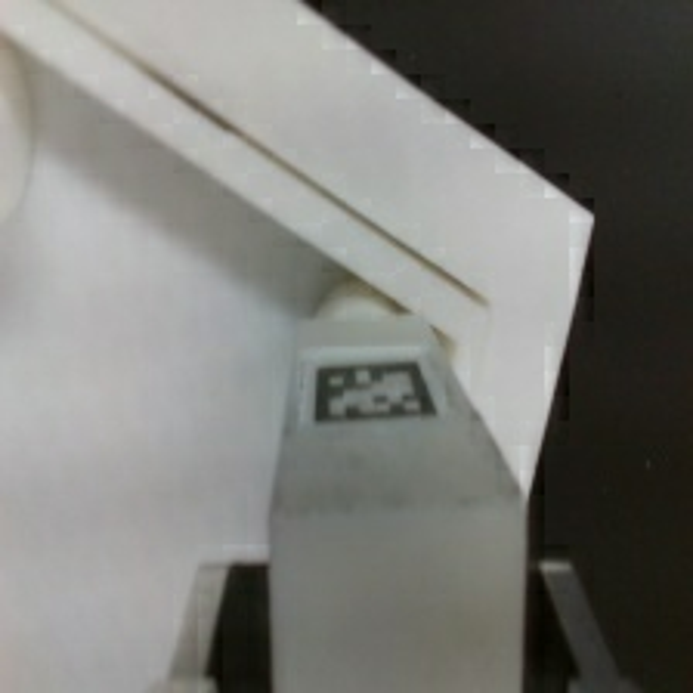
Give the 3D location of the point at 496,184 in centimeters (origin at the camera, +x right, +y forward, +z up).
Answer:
(3.5, 11.9, 2.1)

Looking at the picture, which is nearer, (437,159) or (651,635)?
(437,159)

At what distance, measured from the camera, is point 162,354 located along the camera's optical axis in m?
0.15

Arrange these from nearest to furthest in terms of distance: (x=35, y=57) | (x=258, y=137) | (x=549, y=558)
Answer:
1. (x=258, y=137)
2. (x=35, y=57)
3. (x=549, y=558)

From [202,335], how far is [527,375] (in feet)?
0.30

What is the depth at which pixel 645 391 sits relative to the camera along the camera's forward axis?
0.15 meters

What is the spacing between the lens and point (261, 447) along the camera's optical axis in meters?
0.15

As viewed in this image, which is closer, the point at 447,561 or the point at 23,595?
the point at 447,561

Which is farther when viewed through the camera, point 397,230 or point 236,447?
point 236,447

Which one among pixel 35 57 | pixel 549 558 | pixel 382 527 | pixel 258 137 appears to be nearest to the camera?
pixel 382 527

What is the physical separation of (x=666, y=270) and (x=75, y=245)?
177 mm

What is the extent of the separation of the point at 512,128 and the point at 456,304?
44 mm

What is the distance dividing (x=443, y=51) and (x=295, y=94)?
51 mm

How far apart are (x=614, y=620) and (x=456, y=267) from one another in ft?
0.31

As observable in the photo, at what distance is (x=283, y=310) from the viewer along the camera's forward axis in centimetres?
14.6

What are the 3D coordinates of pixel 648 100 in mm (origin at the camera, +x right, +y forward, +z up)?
(88, 146, 40)

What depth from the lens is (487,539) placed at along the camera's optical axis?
0.06 meters

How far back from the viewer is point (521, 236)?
12.0 centimetres

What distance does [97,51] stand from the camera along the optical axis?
0.11 metres

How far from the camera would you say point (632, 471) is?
0.16m

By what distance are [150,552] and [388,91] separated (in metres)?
0.11

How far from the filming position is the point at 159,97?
113 mm

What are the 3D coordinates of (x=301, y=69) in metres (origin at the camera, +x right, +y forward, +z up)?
(-0.012, 0.114, 0.036)
